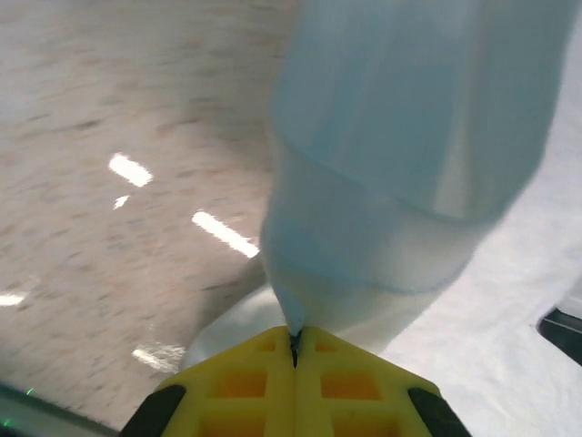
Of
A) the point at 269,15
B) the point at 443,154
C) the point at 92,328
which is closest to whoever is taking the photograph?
the point at 269,15

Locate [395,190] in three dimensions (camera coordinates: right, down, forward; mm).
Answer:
(40, -10, 134)

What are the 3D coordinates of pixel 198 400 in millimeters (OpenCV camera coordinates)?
(-15, 30, 59)

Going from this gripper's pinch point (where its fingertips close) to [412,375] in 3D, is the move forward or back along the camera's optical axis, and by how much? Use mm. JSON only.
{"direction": "back", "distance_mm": 27}

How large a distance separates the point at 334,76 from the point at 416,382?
0.09m

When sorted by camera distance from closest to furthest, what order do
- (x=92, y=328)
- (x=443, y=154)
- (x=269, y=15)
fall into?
1. (x=269, y=15)
2. (x=443, y=154)
3. (x=92, y=328)

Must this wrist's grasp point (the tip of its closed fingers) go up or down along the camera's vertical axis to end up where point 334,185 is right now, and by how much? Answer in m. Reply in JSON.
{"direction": "up", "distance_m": 0.046}

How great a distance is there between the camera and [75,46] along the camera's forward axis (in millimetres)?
112

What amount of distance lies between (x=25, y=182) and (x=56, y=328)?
0.07 m

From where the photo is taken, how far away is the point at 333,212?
137 mm

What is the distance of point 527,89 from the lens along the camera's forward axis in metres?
0.12

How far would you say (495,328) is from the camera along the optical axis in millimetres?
166

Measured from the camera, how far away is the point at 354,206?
0.447 feet

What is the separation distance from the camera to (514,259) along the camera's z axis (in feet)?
0.50

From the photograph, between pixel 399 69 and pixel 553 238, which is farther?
pixel 553 238

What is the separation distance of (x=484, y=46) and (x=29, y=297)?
0.657 ft

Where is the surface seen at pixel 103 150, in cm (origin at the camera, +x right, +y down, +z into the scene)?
(-6.7, -2.4, 12.5)

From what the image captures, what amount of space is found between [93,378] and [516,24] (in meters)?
0.23

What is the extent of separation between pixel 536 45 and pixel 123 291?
0.18 meters

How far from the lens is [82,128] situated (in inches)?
4.79

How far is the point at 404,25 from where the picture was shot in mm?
112

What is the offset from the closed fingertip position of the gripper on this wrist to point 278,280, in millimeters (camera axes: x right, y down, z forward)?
(-6, -8, 54)

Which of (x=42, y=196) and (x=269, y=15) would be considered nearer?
(x=269, y=15)

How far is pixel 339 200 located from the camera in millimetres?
135

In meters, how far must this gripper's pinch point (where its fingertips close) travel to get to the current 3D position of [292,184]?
0.06

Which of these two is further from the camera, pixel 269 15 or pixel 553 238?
pixel 553 238
